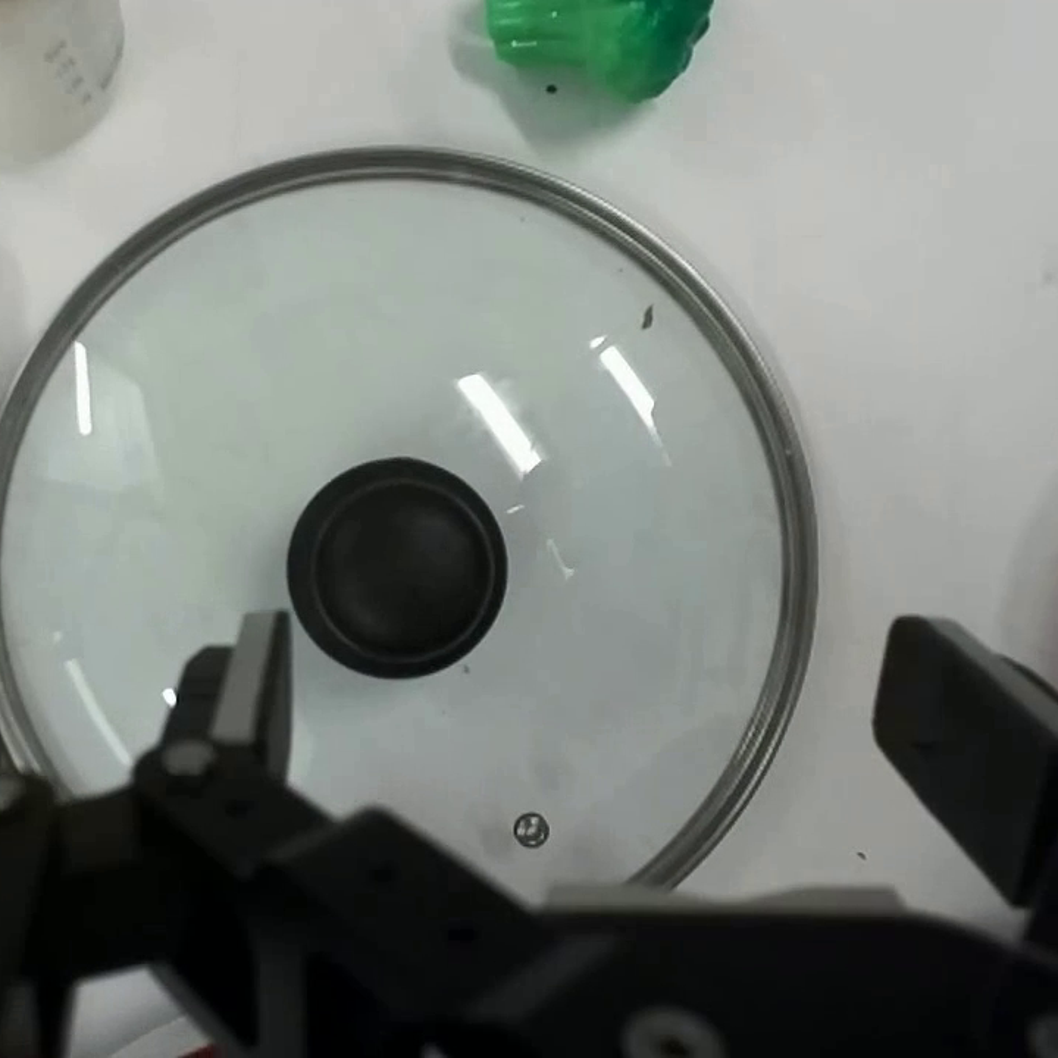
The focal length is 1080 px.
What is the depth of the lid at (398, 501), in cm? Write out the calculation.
Physical size ≈ 25.2 cm
Edge pixels: (7, 412), (813, 596)
Apparent size = sqrt((813 - 7)^2 + (596 - 412)^2) = 827 px
Distance = focal length * physical size / apparent size = 1080 * 25.2 / 827 = 32.9 cm
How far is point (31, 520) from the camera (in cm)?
32.8
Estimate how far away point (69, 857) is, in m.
0.105
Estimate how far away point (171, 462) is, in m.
0.329
